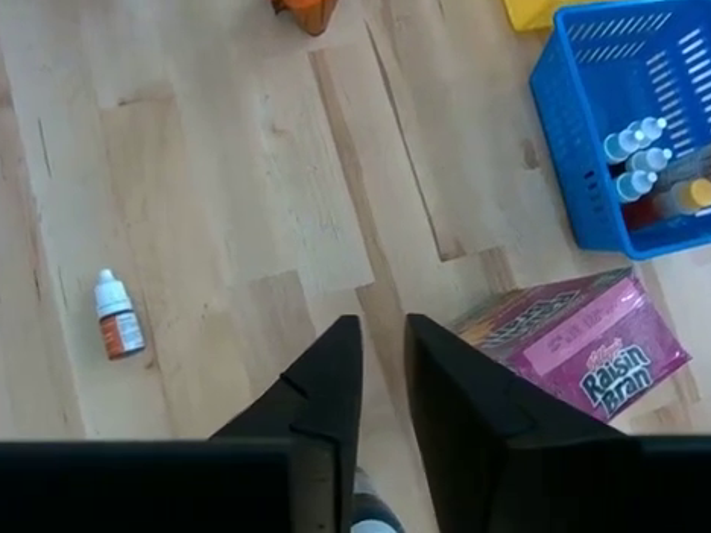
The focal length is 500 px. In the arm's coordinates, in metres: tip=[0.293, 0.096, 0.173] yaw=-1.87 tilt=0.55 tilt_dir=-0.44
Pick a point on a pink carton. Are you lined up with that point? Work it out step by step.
Pink carton: at (588, 350)
Where the gripper would land: (335, 345)
Gap right in the picture ≈ 0.085 m
Gap up in the picture ≈ -0.001 m
Picture right, in the arm's axes = (cos(yaw), sin(yaw)) = (cos(-1.87), sin(-1.87)) = (-0.295, -0.956)
Picture up, in the arm's axes = (-sin(yaw), cos(yaw)) = (0.956, -0.295)
Move = gap right × picture right + gap up × picture up = 0.085 × (-0.295, -0.956) + (-0.001) × (0.956, -0.295) = (-0.026, -0.081) m
Goal = tip + move = (0.293, 0.096) + (-0.026, -0.081) = (0.267, 0.015) m
Length of the move = √((-0.026)² + (-0.081)²) = 0.085 m
Lined up (within 0.02 m)? 0.085 ≥ 0.02, so no
